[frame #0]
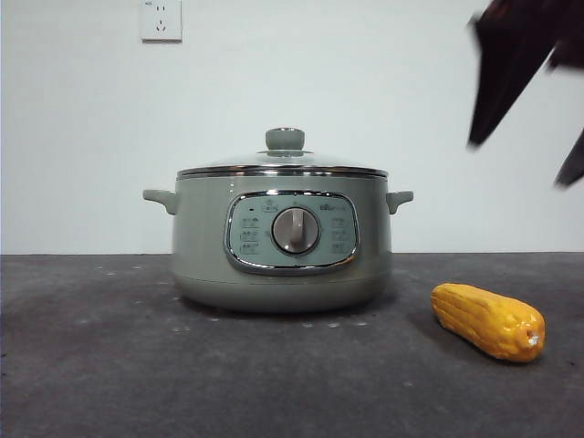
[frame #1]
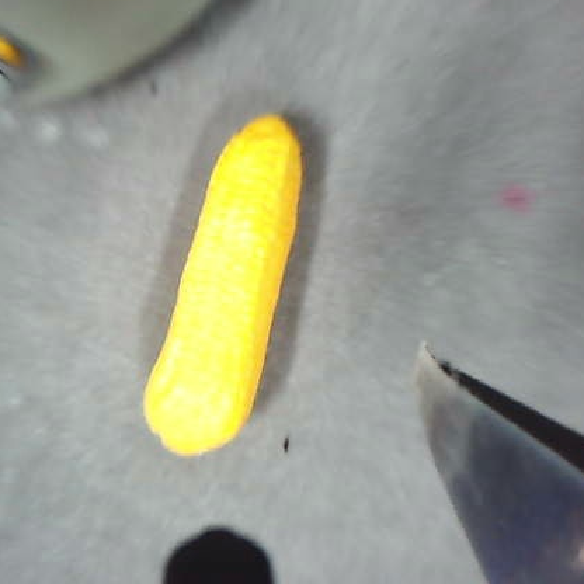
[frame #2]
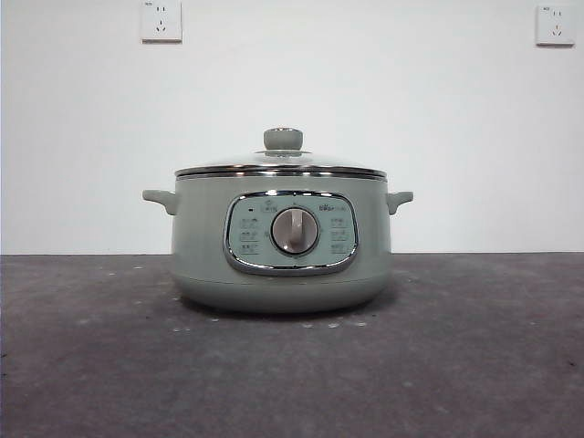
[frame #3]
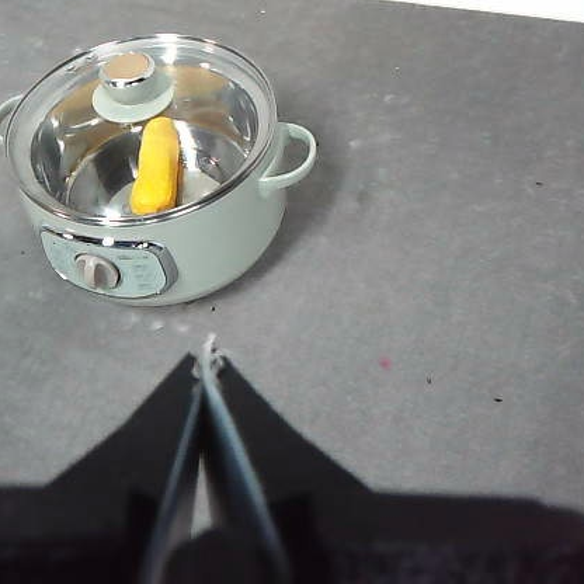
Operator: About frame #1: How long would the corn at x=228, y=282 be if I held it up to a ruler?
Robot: About 5.5 inches.
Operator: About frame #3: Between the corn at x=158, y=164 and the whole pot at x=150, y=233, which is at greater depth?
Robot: the corn
